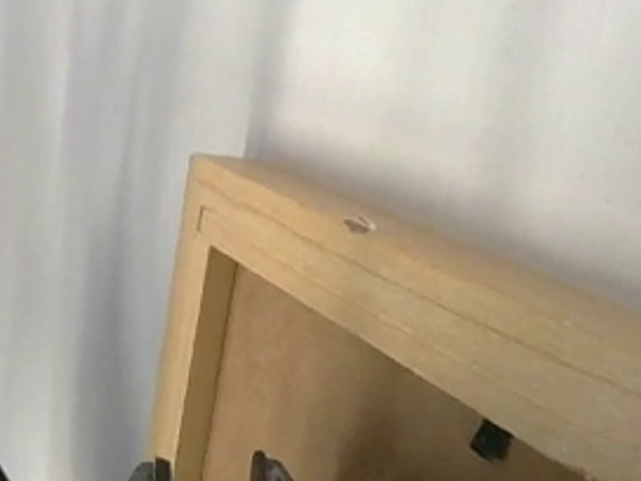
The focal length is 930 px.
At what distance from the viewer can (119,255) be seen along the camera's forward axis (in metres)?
0.263

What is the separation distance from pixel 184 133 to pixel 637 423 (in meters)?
0.152

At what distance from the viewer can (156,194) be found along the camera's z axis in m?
0.241

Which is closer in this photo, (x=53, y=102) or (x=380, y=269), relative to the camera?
(x=380, y=269)

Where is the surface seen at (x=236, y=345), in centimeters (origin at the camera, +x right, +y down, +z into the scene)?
(-1.7, 2.1, 18.7)

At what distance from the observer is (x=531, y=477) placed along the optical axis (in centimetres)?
11.7

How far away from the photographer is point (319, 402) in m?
0.159

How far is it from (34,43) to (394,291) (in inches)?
10.45

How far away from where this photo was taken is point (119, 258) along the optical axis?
263mm

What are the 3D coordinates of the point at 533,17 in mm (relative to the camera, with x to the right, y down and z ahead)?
(28, -29, 129)

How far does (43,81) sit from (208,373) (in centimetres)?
19.4

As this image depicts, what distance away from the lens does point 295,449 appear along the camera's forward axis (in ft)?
0.541

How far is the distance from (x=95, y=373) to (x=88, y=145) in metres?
0.073

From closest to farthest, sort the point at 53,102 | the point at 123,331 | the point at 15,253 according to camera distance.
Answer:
the point at 123,331 < the point at 53,102 < the point at 15,253

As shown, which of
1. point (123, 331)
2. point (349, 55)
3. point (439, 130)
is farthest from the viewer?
point (123, 331)

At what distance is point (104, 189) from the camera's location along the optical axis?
277 mm

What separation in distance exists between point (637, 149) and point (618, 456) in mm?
36

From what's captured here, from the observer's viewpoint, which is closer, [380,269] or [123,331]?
[380,269]

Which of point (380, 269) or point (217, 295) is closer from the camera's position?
point (380, 269)

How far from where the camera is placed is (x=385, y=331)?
0.137 m

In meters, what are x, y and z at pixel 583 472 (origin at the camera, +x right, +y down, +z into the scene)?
(0.030, 0.026, 0.105)

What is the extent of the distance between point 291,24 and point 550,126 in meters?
0.076

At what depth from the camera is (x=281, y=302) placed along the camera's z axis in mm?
172
